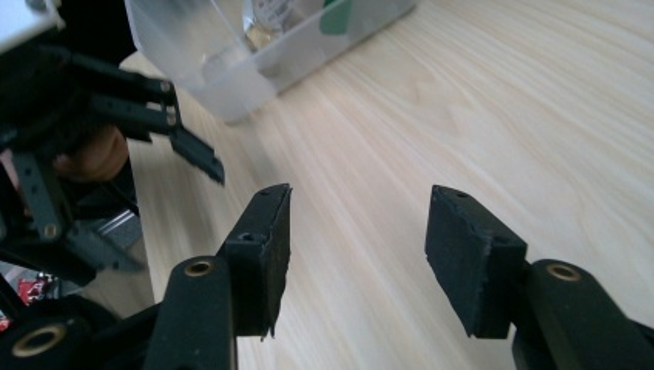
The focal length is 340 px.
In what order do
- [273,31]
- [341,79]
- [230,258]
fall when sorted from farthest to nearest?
[341,79] > [273,31] > [230,258]

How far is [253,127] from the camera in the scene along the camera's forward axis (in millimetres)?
297

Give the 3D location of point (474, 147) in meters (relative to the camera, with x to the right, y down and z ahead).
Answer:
(0.095, -0.024, 0.216)

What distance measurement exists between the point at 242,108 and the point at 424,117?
0.502 ft

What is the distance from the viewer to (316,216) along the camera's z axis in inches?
8.98

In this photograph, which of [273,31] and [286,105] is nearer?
[273,31]

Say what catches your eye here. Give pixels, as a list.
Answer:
- clear plastic box (230,70)

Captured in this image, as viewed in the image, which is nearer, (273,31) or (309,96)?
(273,31)

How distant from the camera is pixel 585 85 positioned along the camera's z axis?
21.2 centimetres

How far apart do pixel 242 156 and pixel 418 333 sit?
19.0cm

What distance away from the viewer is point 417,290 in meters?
0.18

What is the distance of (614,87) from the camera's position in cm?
20.5

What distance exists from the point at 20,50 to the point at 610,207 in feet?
1.05

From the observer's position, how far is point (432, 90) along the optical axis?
9.92 inches

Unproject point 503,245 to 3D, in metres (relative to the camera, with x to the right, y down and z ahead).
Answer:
(0.036, 0.013, 0.069)

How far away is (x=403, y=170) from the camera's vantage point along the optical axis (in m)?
0.22

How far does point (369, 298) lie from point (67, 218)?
0.17 metres

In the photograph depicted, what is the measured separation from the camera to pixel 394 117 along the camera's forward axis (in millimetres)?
250
